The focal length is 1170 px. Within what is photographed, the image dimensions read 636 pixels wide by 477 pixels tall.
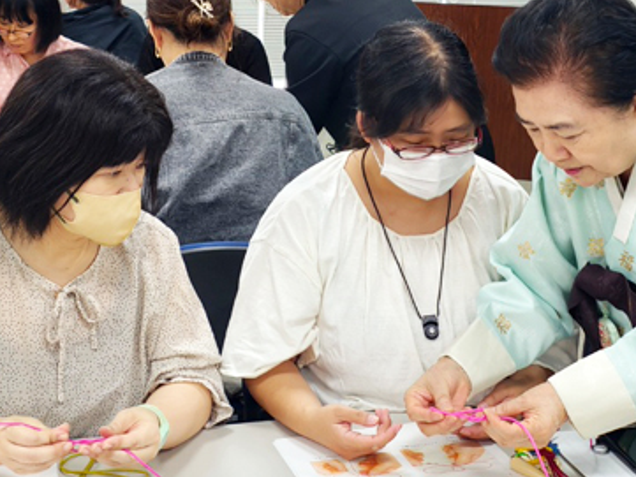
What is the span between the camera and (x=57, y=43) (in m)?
3.79

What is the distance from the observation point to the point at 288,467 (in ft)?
5.58

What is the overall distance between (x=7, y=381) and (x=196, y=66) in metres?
1.24

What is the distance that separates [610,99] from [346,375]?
2.08 feet

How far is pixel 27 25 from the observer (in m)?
3.61

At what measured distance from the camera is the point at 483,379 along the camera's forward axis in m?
1.87

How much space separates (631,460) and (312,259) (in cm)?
57

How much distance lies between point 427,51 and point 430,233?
32cm

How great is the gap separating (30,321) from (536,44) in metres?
0.84

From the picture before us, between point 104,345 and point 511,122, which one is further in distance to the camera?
point 511,122

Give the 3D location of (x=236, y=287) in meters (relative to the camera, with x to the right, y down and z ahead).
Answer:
(-0.16, 0.10, 2.30)

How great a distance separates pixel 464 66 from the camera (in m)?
1.85

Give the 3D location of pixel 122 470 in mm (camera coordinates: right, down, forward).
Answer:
(-277, 328, 1657)

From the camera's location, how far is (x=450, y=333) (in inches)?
77.7

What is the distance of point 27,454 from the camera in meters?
1.51

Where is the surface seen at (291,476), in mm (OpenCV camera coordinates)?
(-39, 336, 1677)

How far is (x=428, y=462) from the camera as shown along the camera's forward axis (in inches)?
68.0

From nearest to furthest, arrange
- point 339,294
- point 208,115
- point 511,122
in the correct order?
point 339,294, point 208,115, point 511,122

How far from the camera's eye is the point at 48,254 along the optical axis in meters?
1.76

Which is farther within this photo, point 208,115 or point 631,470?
point 208,115

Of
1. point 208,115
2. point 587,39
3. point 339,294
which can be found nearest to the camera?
point 587,39

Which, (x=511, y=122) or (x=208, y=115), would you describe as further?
(x=511, y=122)

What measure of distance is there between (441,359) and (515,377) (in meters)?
0.16
